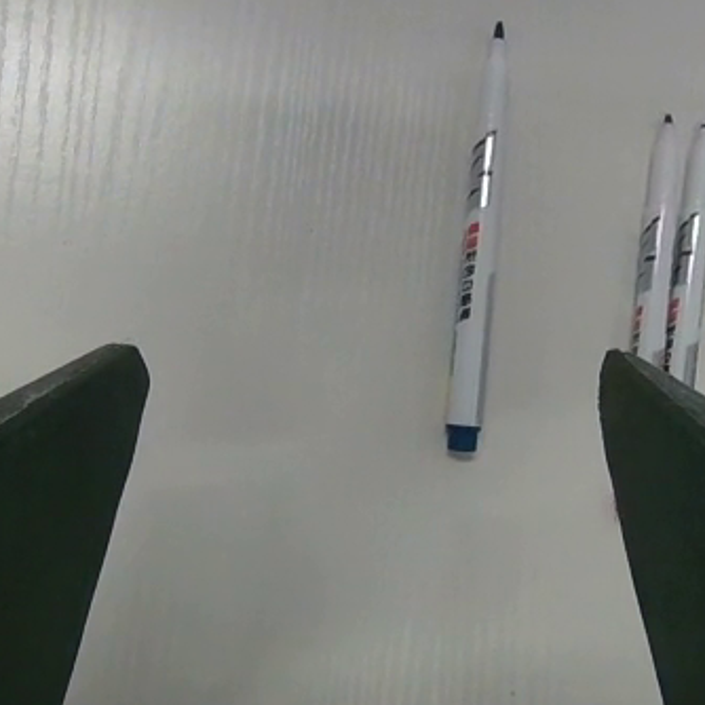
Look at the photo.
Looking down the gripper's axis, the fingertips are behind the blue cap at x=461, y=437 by 0.037 m.
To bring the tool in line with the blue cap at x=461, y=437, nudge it right.
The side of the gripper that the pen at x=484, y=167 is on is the right.
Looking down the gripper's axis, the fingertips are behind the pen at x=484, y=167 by 0.107 m.
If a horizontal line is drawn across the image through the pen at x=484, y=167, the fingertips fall below it.
